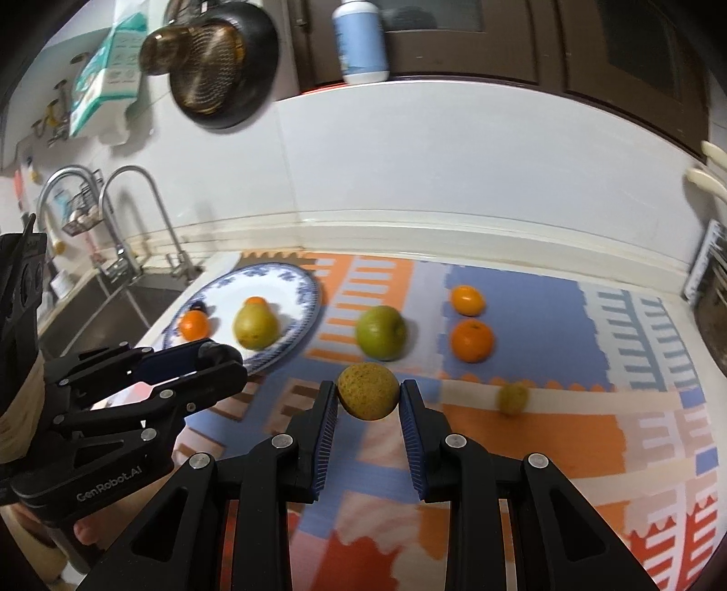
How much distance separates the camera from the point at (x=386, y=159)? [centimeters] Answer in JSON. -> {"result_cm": 33.1}
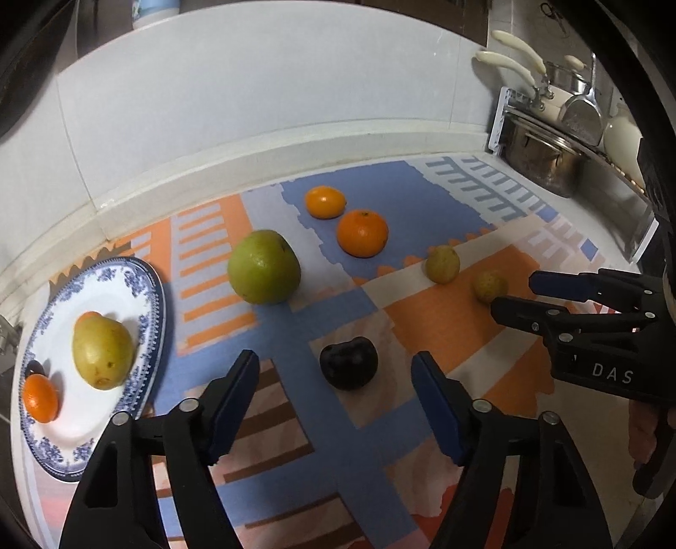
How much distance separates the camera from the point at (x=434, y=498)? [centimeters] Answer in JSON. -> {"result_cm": 9.2}
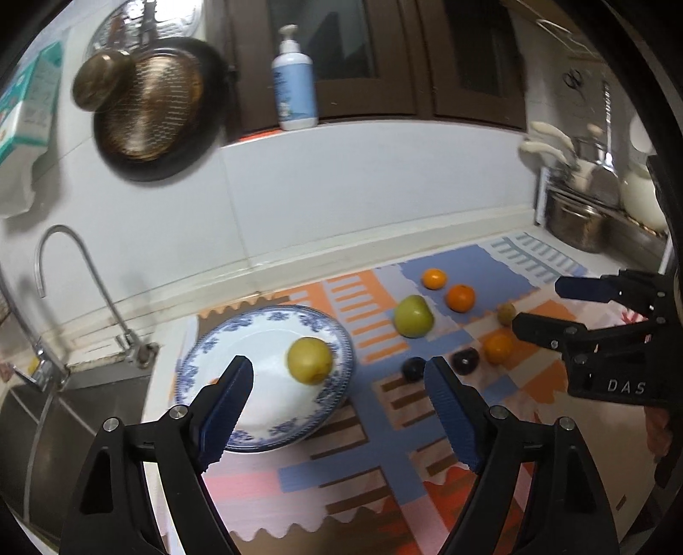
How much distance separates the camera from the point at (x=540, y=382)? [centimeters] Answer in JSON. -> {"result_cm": 21.0}
